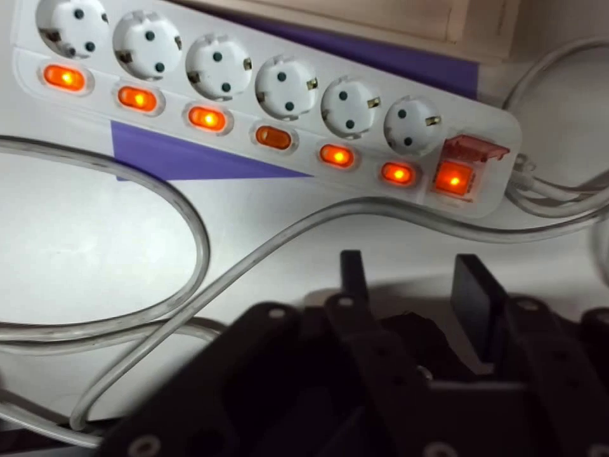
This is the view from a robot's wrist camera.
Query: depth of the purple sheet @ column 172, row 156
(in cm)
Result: Around 32.8 centimeters
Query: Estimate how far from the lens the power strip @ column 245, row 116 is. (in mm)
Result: Around 293 millimeters
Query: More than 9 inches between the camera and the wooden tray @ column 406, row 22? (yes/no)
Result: Yes
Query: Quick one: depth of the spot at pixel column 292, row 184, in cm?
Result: Around 33.9 centimeters
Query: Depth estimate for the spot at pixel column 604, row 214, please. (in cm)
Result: Around 35.5 centimeters
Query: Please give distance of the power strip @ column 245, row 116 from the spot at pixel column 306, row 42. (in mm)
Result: Around 71 millimeters
